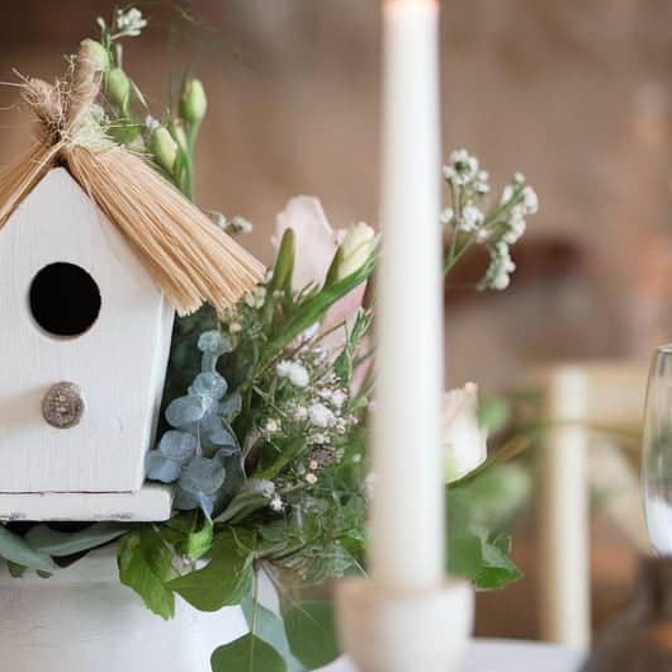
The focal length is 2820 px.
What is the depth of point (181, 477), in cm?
133.6
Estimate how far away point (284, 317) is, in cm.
134.2
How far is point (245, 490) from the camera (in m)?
1.33
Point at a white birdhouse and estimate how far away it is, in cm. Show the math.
Location: (70, 311)
Endpoints: (60, 517), (80, 58)
Size in the image = sqrt((80 - 60)^2 + (517 - 58)^2) = 459 px
Actual size: about 21.8 cm
Distance from the camera = focal length * actual size / size in the image = 2820 * 21.8 / 459 = 133.9 cm
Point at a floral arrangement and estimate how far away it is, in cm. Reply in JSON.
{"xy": [213, 432], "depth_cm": 133.5}
